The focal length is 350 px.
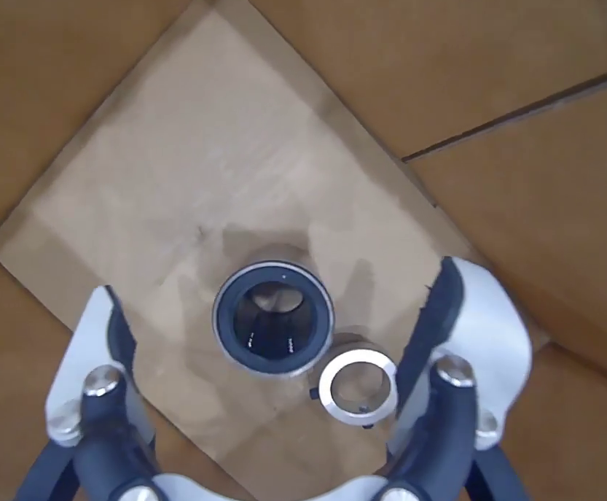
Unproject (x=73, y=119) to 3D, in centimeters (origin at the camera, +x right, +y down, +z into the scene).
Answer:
(-13.0, -7.4, 18.9)

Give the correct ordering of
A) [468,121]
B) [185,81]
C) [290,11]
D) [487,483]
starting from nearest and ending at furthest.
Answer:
[487,483], [468,121], [290,11], [185,81]

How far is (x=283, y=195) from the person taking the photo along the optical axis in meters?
0.204

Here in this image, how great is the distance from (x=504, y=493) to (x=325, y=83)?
0.194 metres

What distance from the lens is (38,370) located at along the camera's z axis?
0.566 feet

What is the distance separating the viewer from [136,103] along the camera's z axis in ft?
0.636

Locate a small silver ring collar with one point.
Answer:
(358, 389)

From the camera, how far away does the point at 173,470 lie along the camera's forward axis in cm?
19.3

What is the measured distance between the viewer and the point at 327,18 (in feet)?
0.465

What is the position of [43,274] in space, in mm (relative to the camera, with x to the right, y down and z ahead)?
(-164, 14, 205)

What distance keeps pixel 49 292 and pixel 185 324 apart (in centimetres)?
8.9

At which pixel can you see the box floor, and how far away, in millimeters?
(210,144), 199 millimeters

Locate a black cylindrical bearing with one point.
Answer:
(274, 322)

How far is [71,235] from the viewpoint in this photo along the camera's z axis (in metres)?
0.203

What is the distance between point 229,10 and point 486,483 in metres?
0.231

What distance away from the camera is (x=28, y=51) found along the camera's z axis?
5.31 inches

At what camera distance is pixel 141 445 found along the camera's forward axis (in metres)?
0.070

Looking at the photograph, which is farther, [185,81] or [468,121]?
[185,81]

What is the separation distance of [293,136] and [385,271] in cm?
9.6
